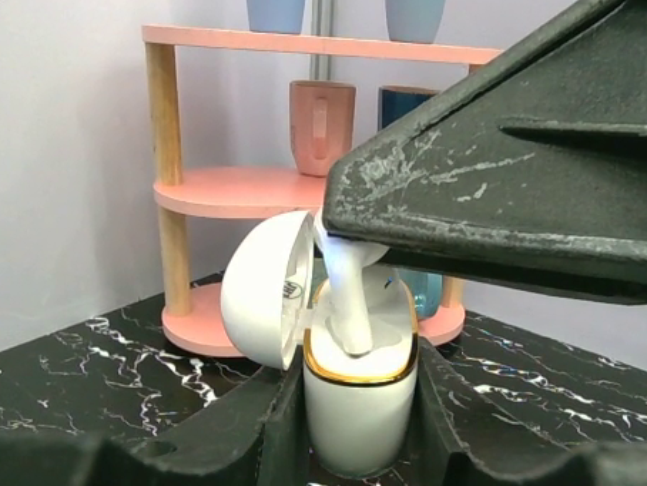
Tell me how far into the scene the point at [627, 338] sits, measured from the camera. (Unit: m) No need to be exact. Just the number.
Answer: 0.74
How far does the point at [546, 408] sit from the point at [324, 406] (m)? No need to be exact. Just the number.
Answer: 0.57
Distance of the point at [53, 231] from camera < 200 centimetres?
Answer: yes
